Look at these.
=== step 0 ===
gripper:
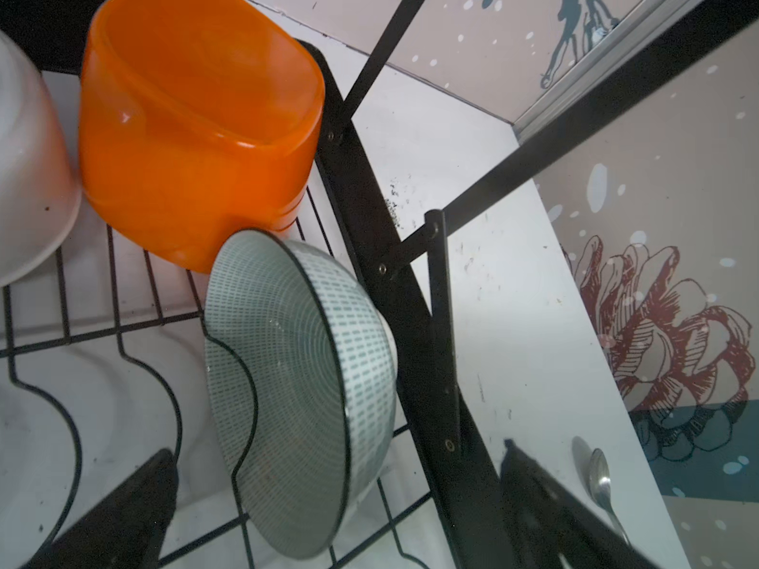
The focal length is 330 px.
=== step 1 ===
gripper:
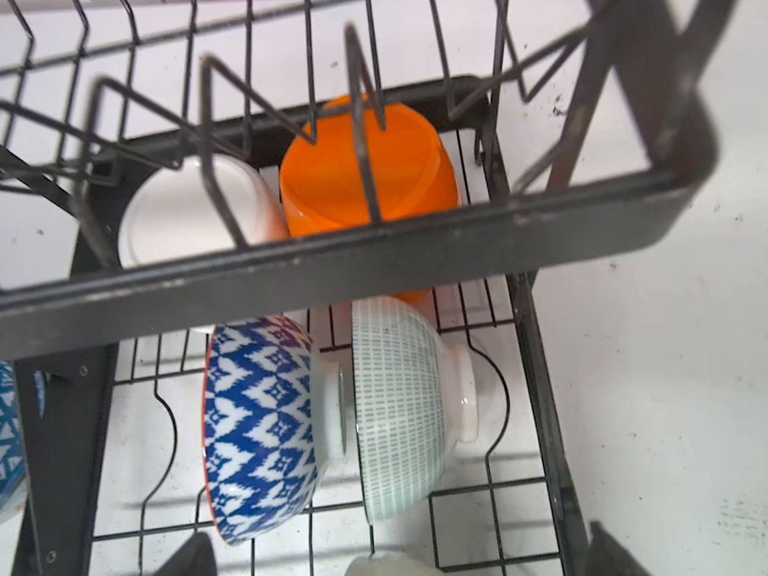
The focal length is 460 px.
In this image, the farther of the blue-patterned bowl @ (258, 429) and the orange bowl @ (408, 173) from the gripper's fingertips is the orange bowl.
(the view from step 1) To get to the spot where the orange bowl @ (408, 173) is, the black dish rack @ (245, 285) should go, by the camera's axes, 0.030 m to the right, 0.059 m up and 0.173 m forward.
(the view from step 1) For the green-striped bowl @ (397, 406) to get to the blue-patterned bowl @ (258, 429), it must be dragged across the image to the left.
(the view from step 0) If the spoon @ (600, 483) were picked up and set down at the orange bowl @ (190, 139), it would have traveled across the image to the left.
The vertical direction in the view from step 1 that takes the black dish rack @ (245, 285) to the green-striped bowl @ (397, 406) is down.
